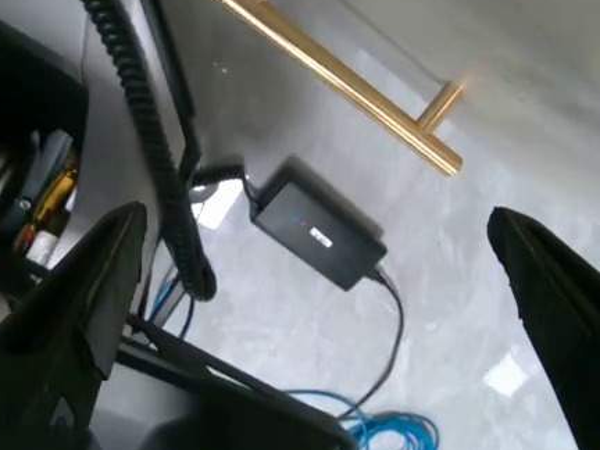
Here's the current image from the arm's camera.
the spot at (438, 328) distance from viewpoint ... 0.738 m
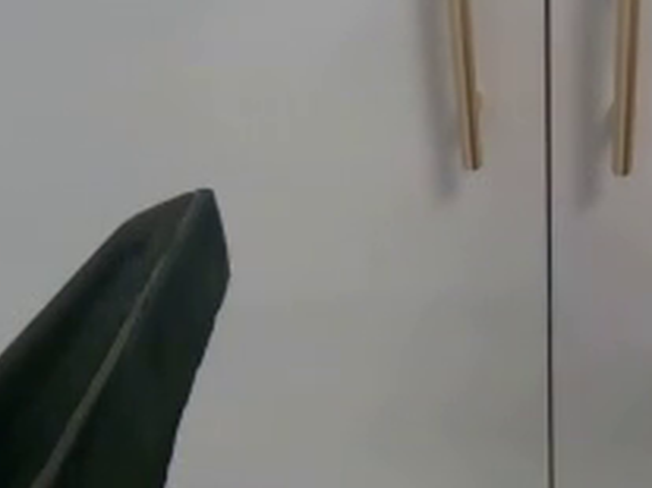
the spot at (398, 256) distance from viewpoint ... 0.609 m
